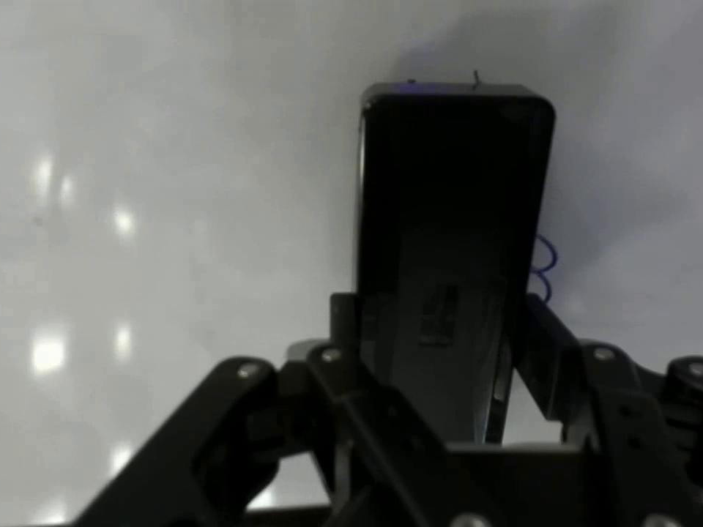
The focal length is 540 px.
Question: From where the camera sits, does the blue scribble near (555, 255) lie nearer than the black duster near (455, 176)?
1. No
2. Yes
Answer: 1. No

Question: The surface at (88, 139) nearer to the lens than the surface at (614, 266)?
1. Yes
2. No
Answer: 1. Yes

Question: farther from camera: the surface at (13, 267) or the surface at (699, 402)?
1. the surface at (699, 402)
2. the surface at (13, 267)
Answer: 2. the surface at (13, 267)

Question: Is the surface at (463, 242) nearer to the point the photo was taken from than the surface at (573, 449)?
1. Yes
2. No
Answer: 2. No

